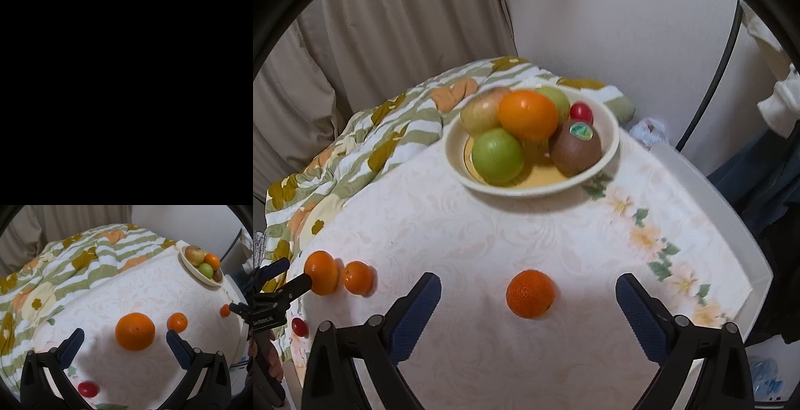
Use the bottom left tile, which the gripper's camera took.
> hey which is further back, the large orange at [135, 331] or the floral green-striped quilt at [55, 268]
The floral green-striped quilt
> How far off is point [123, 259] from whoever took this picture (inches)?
21 in
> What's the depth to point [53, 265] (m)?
0.48 m
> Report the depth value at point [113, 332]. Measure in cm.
16 cm
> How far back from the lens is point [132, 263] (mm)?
467 mm
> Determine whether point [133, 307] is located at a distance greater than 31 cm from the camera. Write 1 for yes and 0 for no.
0
